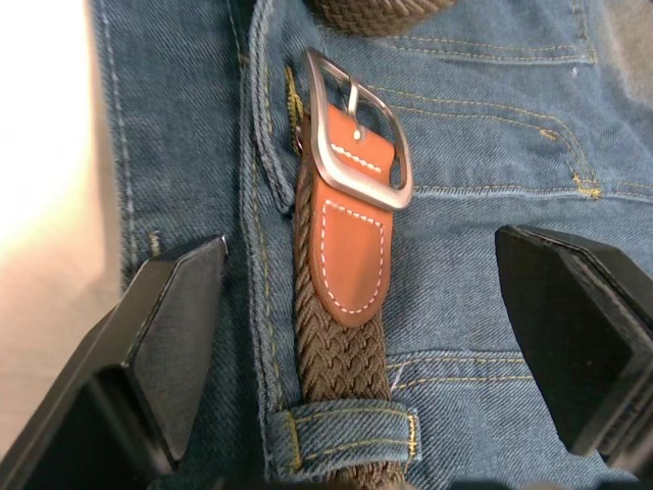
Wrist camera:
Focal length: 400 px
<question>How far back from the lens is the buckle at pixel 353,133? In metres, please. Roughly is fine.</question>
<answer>0.11 metres.</answer>
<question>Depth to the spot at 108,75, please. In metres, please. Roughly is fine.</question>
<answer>0.10 metres.</answer>
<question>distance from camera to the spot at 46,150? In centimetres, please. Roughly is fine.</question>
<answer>10 centimetres.</answer>
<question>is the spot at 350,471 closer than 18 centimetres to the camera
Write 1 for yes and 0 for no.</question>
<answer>1</answer>
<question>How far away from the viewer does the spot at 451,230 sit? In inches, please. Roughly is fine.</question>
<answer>5 inches.</answer>
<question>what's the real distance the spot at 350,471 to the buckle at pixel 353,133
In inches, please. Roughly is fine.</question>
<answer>3 inches.</answer>
